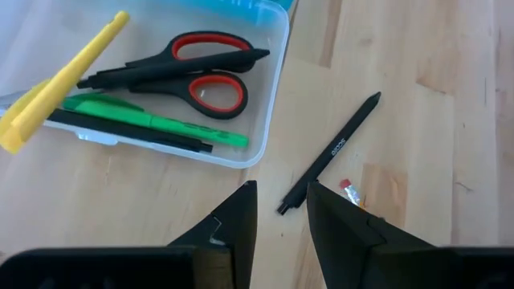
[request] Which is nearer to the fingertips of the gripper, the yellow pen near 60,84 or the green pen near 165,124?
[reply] The green pen
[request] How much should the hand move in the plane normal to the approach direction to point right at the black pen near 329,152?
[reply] Right: 5.2 cm and down: 2.8 cm
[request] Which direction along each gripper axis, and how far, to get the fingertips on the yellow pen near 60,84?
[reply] Left: 15.5 cm, up: 3.4 cm and forward: 9.5 cm
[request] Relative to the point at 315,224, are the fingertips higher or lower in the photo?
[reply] Higher
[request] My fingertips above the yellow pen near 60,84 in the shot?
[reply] No
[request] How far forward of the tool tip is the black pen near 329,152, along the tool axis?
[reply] 11.8 cm
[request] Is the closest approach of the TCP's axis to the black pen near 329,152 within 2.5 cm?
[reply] No
